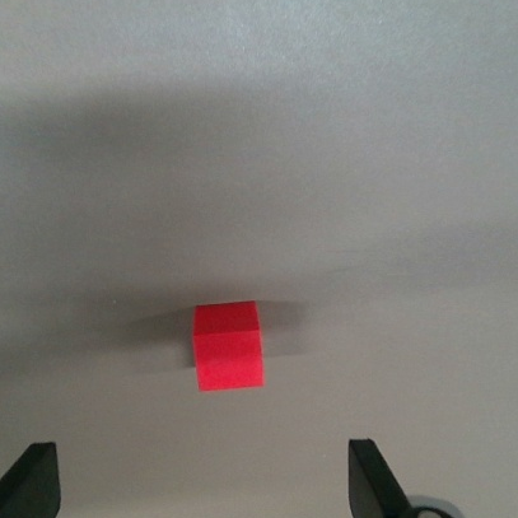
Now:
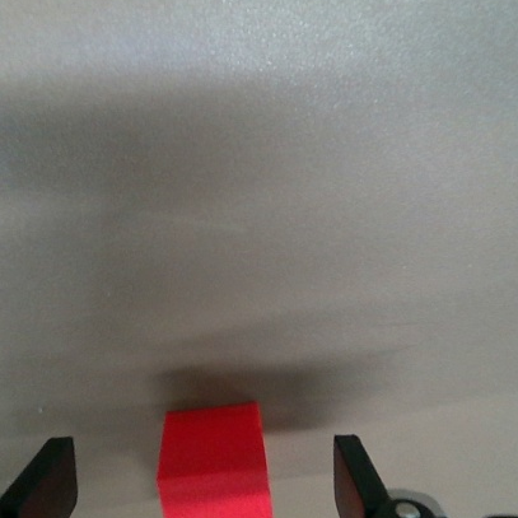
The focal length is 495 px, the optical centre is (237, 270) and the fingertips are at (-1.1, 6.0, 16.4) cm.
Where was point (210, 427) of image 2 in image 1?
[225, 312]
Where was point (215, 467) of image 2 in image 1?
[229, 330]
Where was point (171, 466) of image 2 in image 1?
[201, 329]
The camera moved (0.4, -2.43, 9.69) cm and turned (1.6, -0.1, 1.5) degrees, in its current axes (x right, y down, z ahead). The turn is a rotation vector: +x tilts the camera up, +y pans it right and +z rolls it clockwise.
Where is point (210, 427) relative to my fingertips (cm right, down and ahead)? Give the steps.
Same point in image 1: (225, 312)
Lens distortion: small
Without the rotation = (225, 312) rotated by (-1.6, 0.1, -1.5) degrees = (227, 326)
Shift in y = 326 - 427 = -101 px
Pixels from centre = 326 - 270 = 56 px
Depth = (focal length × move down - pixels from centre × move ahead) / shift = (495 × (-2.43) - 56 × 9.69) / (-101) = (-1202.85 - 542.64) / (-101) = -1745.49 / (-101) = 17.3 cm
Right of the camera = (x - centre x) × depth / focal length = (210 - 237) × 17.3 / 495 = -0.9 cm
Down from the camera = (y - centre y) × depth / focal length = (427 - 270) × 17.3 / 495 = 5.5 cm
From the fingertips = (right, down, depth) - fingertips = (-0.9, 5.5, 17.3) - (-1.1, 6.0, 16.4) = (0.2, -0.5, 0.9) cm
Between the fingers? maybe
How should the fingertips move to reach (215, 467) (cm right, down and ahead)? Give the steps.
Same point in image 1: (229, 330)
Lens distortion: small
Without the rotation = (229, 330) rotated by (-1.6, 0.1, -1.5) degrees = (232, 344)
Shift in y = 344 - 467 = -123 px
Pixels from centre = 344 - 270 = 74 px
Depth = (focal length × move down - pixels from centre × move ahead) / shift = (495 × (-2.43) - 74 × 9.69) / (-123) = (-1202.85 - 717.06) / (-123) = -1919.91 / (-123) = 15.6 cm
Right of the camera = (x - centre x) × depth / focal length = (215 - 237) × 15.6 / 495 = -0.7 cm
Down from the camera = (y - centre y) × depth / focal length = (467 - 270) × 15.6 / 495 = 6.2 cm
From the fingertips = (right, down, depth) - fingertips = (-0.7, 6.2, 15.6) - (-1.1, 6.0, 16.4) = (0.4, 0.2, -0.8) cm
Between the fingers? yes
